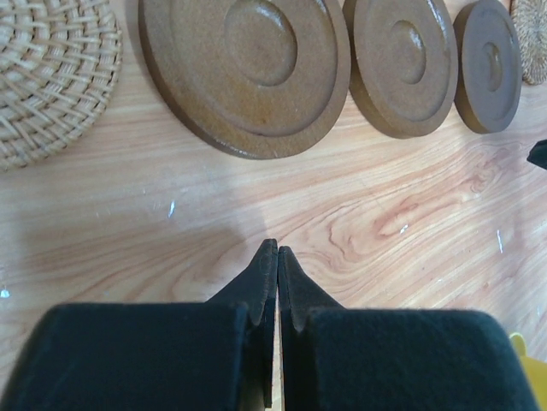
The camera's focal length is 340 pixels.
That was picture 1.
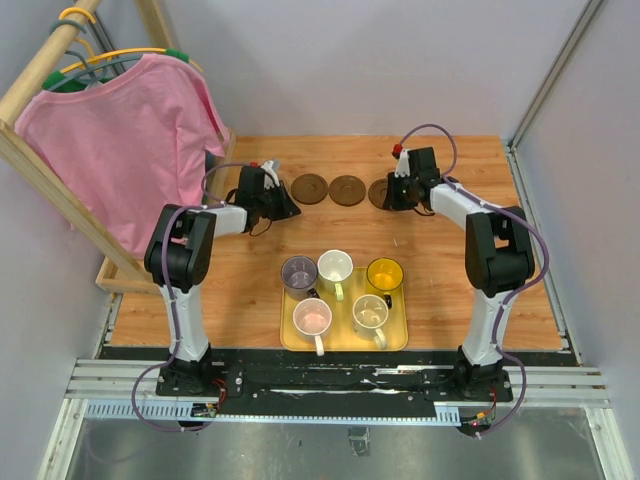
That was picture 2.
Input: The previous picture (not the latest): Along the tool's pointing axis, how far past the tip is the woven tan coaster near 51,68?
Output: 0.027 m
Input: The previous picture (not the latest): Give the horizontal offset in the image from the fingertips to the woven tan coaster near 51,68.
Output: left: 0.079 m
